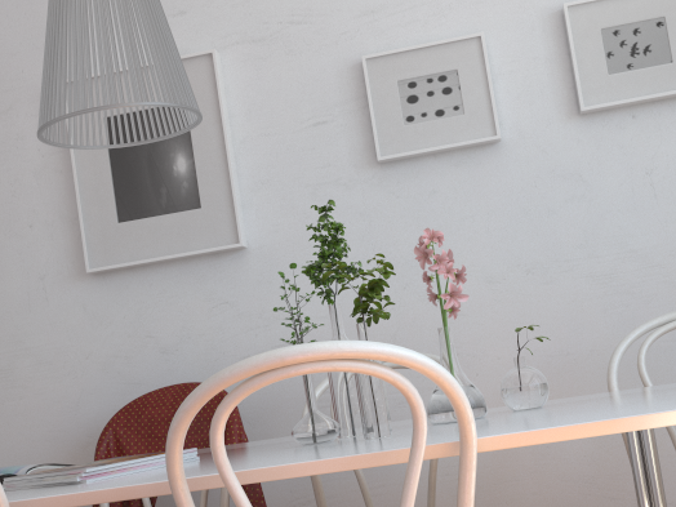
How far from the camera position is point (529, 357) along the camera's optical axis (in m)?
2.85

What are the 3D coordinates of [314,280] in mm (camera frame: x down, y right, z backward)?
(48, -42, -2017)

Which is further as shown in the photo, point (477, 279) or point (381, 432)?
point (477, 279)

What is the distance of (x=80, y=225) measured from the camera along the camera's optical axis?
119 inches

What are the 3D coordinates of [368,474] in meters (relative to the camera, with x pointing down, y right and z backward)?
(0.56, 0.08, -2.88)

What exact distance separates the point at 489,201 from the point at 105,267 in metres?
1.01

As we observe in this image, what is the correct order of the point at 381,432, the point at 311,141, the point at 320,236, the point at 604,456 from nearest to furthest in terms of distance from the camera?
the point at 381,432, the point at 320,236, the point at 604,456, the point at 311,141

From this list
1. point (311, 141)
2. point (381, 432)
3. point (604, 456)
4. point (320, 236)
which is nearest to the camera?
point (381, 432)

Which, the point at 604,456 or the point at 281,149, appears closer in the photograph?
the point at 604,456

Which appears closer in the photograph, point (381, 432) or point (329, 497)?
point (381, 432)

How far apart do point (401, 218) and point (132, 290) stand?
740mm

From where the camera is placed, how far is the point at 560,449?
2817 millimetres

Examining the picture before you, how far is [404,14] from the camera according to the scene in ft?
9.77

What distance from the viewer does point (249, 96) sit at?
9.92 ft

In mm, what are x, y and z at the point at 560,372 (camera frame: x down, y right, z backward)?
(294, 549, -2834)

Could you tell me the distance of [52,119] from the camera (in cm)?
192

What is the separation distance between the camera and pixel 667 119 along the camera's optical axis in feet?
9.35

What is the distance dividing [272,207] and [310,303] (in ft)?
0.89

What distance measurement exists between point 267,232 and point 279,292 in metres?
0.16

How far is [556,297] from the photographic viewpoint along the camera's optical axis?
2853mm

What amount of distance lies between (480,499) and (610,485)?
1.04ft

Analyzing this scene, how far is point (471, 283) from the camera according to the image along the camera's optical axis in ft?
9.47

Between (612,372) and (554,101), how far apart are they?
0.79 meters
